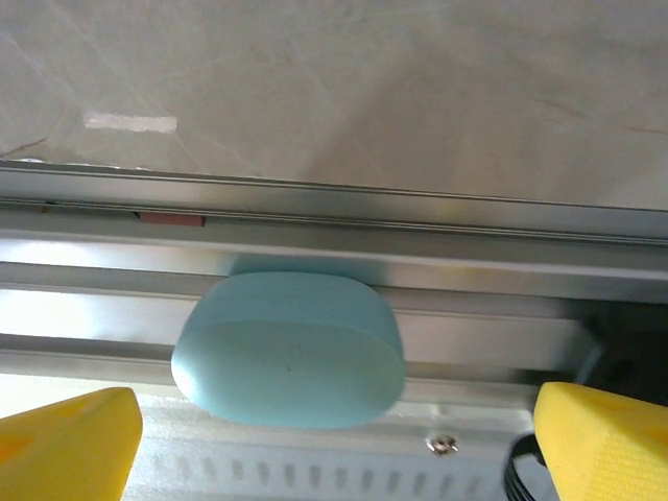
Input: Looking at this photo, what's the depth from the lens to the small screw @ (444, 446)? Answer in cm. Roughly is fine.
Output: About 15cm.
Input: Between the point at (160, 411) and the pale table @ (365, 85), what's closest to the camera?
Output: The pale table @ (365, 85), by the look of it.
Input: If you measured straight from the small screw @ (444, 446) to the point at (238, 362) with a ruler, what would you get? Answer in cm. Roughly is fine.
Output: Estimated: 9cm.
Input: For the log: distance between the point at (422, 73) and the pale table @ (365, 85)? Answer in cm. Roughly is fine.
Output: 1cm or so.
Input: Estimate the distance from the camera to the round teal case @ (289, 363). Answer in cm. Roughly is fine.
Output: Depth: 10cm.
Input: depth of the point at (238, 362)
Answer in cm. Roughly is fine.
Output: Roughly 10cm from the viewpoint.
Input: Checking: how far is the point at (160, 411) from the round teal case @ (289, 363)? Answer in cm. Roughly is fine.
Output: I get 8cm.
